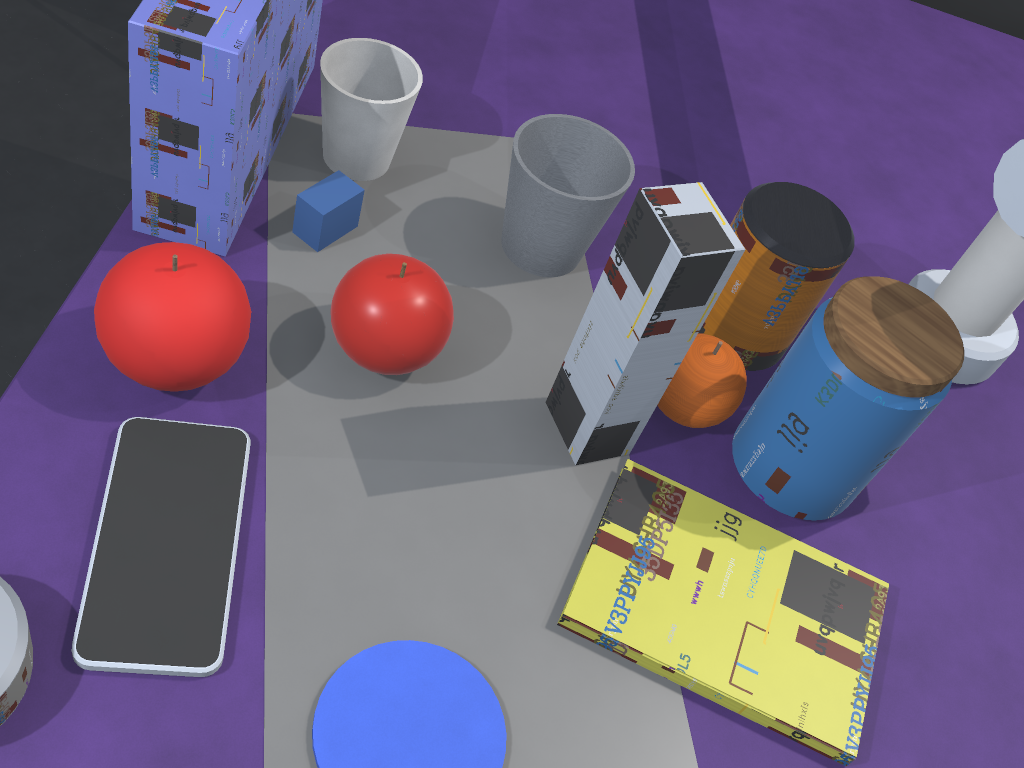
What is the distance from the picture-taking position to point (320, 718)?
0.547 m

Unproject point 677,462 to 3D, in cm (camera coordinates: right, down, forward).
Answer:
(10.3, 4.9, 70.3)

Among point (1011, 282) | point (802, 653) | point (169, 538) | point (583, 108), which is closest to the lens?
point (169, 538)

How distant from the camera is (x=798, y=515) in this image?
689 mm

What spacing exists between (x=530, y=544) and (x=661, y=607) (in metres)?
0.080

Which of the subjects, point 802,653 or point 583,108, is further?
point 583,108

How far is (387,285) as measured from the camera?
644 mm

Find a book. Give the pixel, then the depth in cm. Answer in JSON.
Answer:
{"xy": [731, 611], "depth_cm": 63.1}

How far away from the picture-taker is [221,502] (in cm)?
60.1

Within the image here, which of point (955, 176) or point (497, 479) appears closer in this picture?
point (497, 479)

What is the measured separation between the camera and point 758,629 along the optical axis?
62.8 cm

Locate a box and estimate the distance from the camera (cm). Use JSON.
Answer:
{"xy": [211, 108], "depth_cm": 62.8}

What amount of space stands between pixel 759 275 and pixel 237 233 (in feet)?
1.091

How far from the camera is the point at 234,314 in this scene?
0.613 metres

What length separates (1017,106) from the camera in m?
1.065

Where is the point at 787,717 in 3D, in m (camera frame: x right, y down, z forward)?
(0.146, 0.176, 0.599)

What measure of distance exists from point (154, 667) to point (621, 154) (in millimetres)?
427

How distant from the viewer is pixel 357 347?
65.1 cm

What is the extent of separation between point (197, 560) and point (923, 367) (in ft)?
1.283
